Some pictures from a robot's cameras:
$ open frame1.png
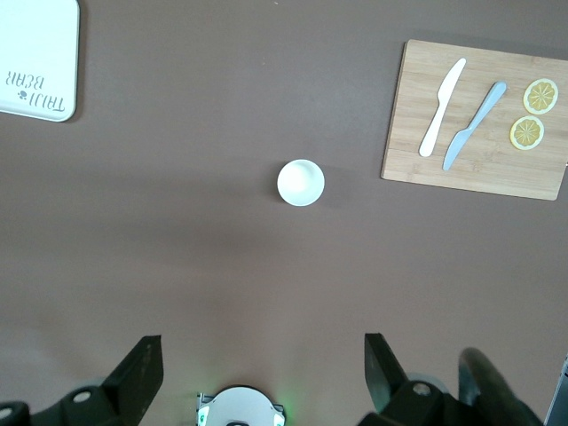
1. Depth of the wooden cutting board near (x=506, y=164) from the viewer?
roughly 62.8cm
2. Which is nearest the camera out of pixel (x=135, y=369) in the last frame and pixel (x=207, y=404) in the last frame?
pixel (x=135, y=369) in the last frame
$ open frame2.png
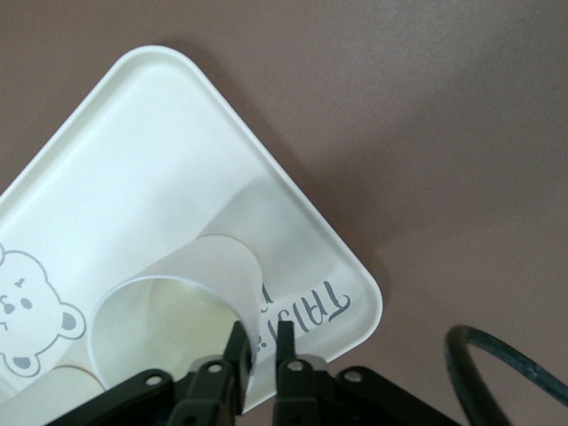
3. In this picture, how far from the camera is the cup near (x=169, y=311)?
roughly 20.1cm
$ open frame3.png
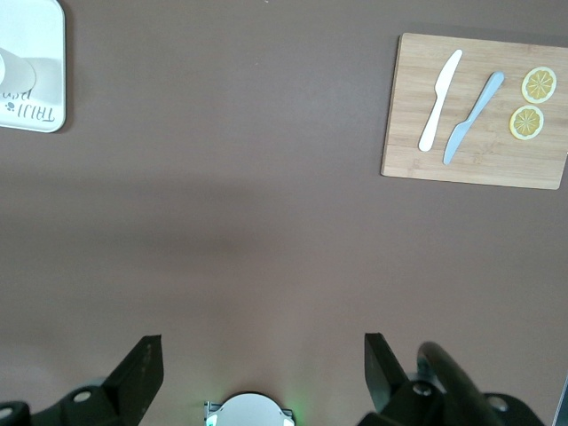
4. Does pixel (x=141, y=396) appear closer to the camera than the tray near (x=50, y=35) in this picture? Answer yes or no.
yes
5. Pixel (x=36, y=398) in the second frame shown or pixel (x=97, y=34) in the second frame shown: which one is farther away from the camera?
pixel (x=36, y=398) in the second frame shown
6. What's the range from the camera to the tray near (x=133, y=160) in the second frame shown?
roughly 21.5cm
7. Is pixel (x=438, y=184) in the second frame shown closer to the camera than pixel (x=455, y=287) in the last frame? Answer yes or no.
yes
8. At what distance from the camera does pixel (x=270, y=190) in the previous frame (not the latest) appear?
roughly 20.7cm
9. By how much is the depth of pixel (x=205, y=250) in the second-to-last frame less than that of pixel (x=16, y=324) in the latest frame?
50.5cm
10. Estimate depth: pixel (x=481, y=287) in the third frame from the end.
roughly 68.8cm
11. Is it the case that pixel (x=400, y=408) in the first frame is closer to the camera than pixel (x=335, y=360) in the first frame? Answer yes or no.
yes
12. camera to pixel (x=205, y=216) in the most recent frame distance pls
roughly 64.2cm
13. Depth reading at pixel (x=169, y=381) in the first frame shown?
roughly 73.9cm
